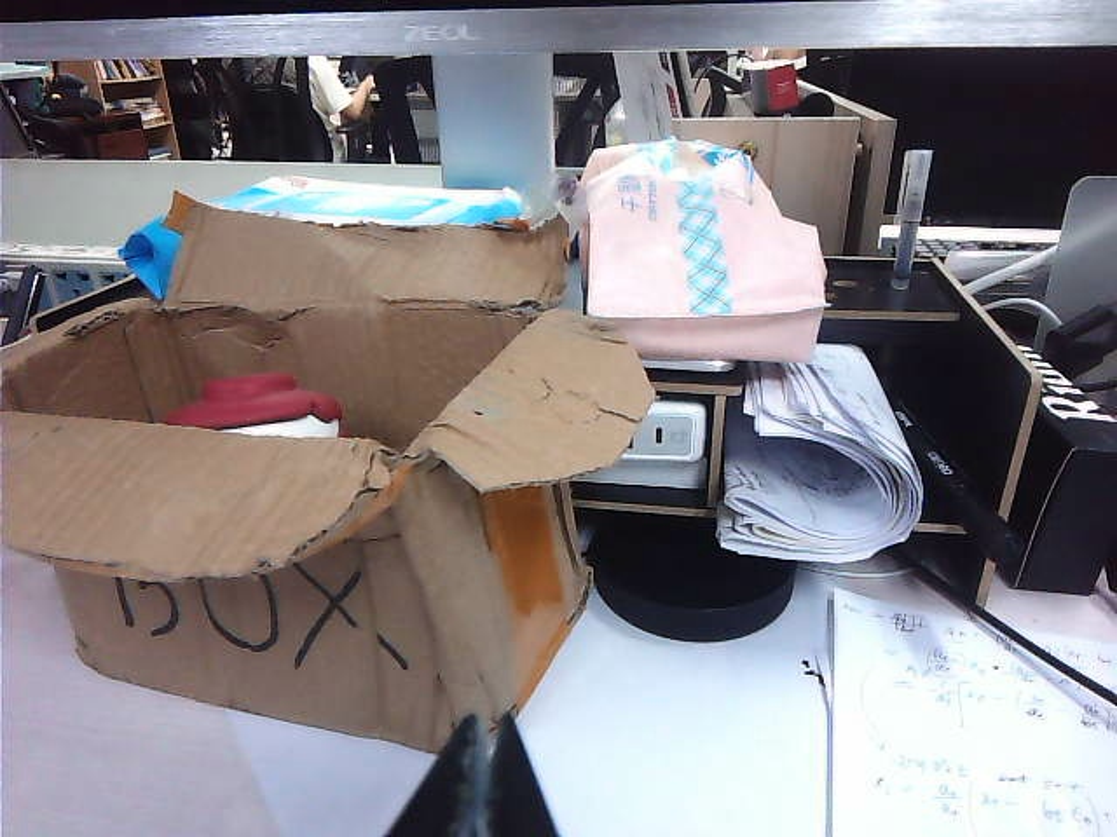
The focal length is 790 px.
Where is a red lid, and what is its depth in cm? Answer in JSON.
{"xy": [269, 396], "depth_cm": 30.9}
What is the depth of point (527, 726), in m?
0.32
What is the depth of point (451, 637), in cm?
27.8
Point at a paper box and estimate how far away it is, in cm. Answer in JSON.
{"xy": [386, 588], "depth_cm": 28.0}
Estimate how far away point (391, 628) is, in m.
0.29
